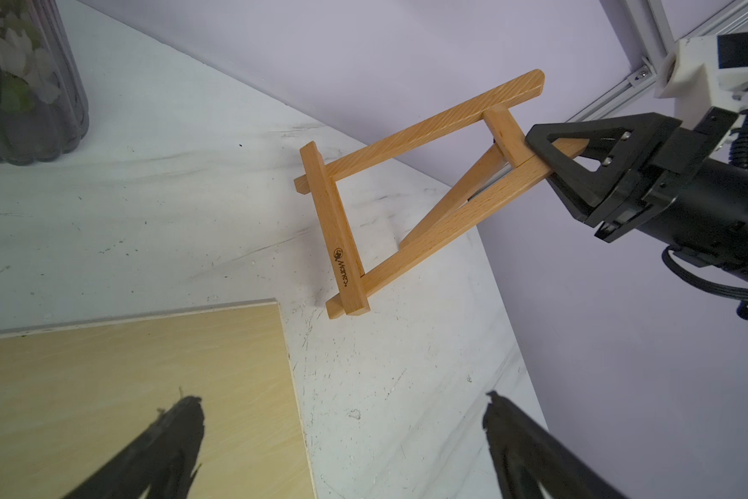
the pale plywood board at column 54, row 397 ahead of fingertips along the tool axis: 7cm
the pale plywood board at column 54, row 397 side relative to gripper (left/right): left
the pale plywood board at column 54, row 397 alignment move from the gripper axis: left 20cm; down 8cm
